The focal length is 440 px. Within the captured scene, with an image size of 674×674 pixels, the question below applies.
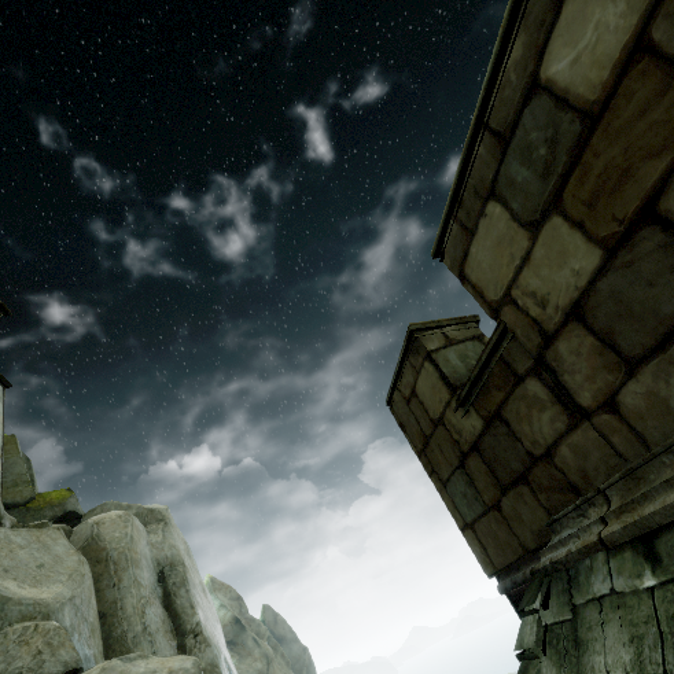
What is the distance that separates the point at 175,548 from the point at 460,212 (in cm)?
1835

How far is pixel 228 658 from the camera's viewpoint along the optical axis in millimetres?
16224

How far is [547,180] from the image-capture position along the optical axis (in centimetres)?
229

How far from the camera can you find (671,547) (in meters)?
1.85

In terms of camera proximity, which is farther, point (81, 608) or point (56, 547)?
point (56, 547)

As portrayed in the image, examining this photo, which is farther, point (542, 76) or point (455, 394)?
point (455, 394)

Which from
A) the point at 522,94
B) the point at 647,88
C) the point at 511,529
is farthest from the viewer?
the point at 511,529

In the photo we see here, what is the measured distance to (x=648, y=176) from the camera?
1.86m

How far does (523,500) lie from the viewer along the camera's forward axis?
3.17 m

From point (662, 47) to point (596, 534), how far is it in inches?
85.0

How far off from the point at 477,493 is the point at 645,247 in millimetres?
2466

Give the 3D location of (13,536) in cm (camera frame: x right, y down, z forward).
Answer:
(-847, 521, 1067)

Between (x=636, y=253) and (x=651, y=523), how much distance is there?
46.2 inches

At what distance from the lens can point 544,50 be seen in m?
2.14

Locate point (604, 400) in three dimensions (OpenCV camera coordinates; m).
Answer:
(1.35, 0.33, 2.34)

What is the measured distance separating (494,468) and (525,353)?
43.0 inches

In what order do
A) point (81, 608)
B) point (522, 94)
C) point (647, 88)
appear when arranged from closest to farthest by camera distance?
1. point (647, 88)
2. point (522, 94)
3. point (81, 608)

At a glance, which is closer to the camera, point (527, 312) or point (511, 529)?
point (527, 312)

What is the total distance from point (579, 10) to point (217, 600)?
231ft

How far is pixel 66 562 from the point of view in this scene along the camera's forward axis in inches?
431

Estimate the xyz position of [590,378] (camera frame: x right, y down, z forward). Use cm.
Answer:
(130, 22, 237)

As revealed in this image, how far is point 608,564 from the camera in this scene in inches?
87.3

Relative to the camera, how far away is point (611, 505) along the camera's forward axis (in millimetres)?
2390
